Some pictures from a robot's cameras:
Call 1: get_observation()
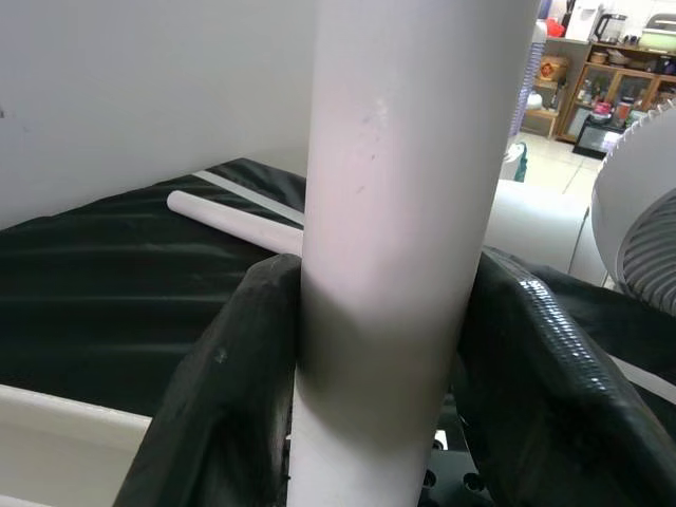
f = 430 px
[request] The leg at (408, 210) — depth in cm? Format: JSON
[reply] {"result_cm": 6.6}
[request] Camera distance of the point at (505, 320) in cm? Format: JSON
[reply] {"result_cm": 6.8}
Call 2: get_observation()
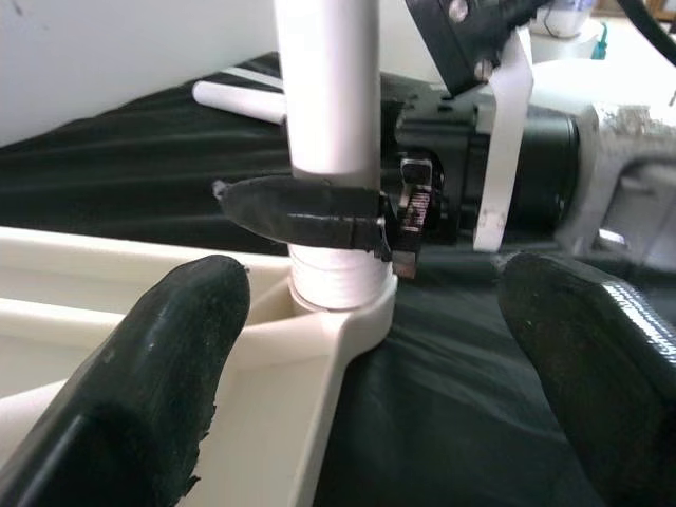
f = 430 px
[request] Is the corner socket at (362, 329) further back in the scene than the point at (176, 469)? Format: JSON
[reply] {"result": true}
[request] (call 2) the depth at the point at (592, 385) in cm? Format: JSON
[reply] {"result_cm": 6.8}
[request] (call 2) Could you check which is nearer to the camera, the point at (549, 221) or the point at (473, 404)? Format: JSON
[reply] {"result": "point at (549, 221)"}
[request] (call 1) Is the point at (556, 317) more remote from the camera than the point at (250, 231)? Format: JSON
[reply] {"result": false}
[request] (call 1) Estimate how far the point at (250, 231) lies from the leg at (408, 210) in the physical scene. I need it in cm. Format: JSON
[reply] {"result_cm": 38.6}
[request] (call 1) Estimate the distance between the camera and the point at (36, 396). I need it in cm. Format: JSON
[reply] {"result_cm": 23.7}
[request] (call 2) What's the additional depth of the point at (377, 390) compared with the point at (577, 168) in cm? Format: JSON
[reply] {"result_cm": 6.3}
